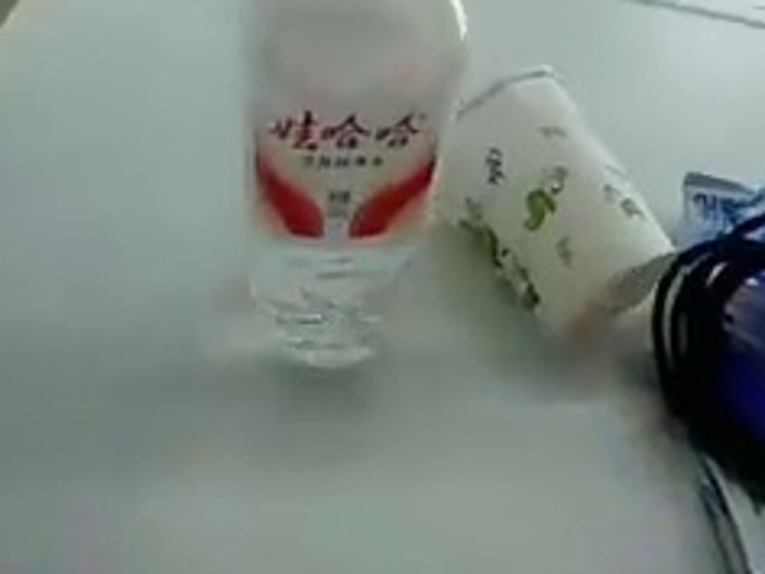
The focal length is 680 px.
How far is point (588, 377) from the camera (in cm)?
24.0
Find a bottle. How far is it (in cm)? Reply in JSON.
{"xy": [354, 40], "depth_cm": 13.9}
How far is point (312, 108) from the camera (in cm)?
14.8
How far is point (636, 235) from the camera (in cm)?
21.1
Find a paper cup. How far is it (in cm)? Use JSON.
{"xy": [526, 179], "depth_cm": 22.1}
